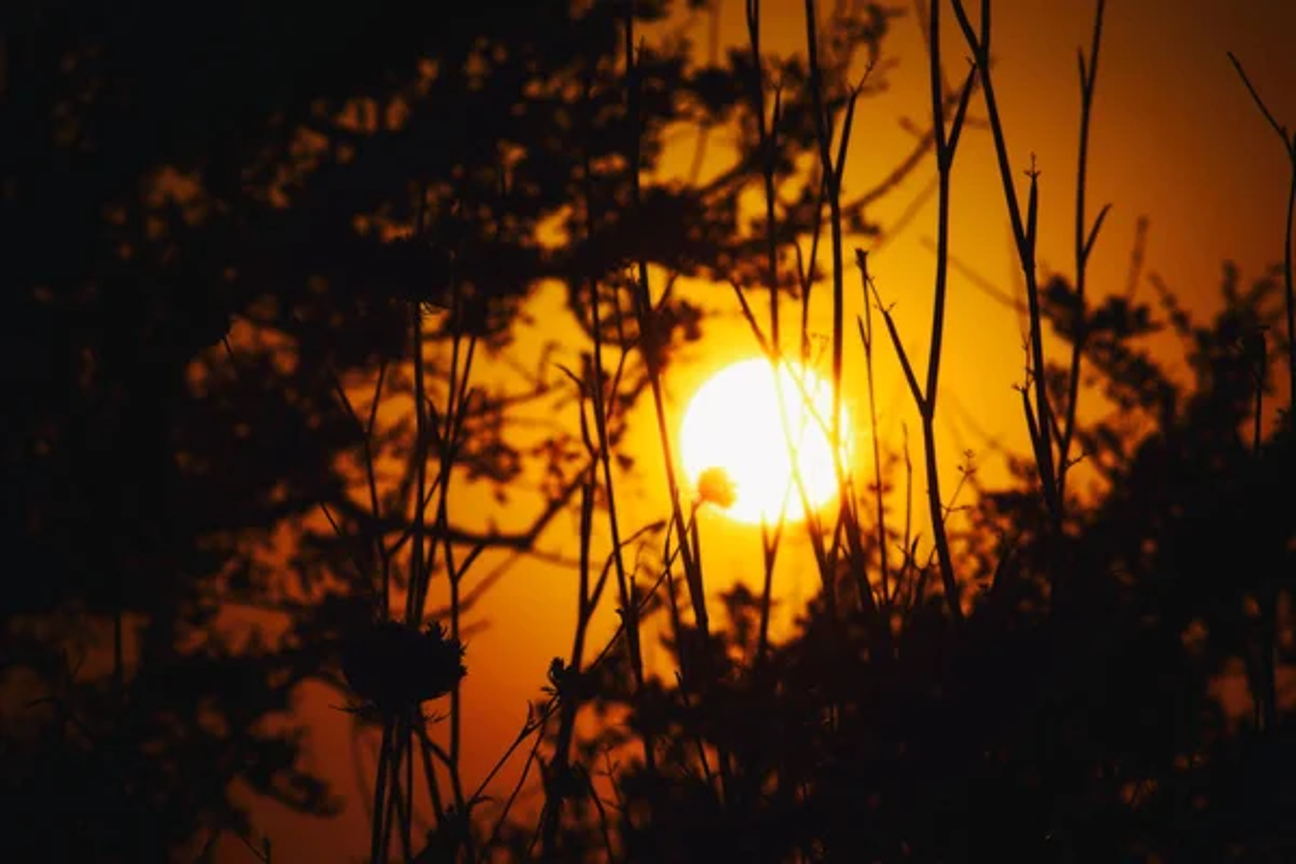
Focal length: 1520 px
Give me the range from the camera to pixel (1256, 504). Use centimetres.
50.9
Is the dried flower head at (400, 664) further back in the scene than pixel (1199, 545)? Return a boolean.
true
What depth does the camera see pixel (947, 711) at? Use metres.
0.583
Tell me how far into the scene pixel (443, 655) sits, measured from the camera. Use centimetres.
70.4
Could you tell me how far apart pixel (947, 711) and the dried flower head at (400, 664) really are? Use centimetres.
24.9
